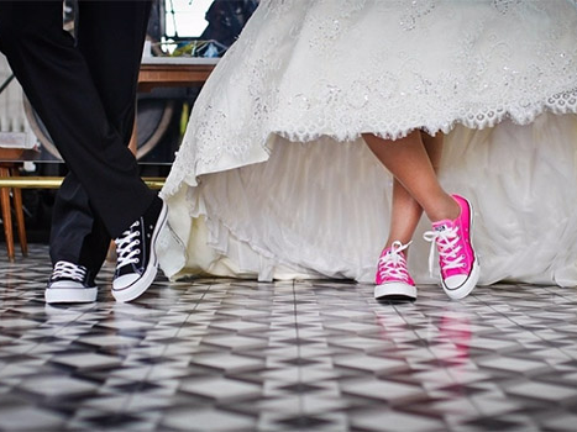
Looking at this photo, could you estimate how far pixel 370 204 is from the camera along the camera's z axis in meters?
2.73

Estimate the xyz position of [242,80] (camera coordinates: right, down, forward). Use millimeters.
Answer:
(-102, -303, 2332)

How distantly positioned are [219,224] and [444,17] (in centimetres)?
82

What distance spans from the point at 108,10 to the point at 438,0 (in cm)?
69

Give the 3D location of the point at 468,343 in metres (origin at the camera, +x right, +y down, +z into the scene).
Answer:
(0.28, 0.20, 1.61)

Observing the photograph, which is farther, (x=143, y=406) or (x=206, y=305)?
(x=206, y=305)

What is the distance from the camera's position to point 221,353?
150 cm

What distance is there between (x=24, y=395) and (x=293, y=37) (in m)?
1.29

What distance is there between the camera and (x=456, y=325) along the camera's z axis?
1827mm

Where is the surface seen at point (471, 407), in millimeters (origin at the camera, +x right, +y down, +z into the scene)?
(204, 214, 1158)

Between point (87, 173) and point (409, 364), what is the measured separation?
899 millimetres

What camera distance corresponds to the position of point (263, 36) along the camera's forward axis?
2329 mm

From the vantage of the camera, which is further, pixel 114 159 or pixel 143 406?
pixel 114 159

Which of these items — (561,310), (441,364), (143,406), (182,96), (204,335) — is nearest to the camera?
(143,406)

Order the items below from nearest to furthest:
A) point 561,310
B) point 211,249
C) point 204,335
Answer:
point 204,335
point 561,310
point 211,249

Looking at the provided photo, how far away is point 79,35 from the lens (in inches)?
83.5

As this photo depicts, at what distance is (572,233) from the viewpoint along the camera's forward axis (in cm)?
255

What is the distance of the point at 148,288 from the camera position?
237cm

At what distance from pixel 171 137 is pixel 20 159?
96 centimetres

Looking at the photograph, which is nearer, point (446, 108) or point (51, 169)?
point (446, 108)

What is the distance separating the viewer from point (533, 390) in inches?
49.3

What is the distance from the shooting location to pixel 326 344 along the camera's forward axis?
5.20 ft

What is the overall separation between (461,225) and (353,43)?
1.52 ft
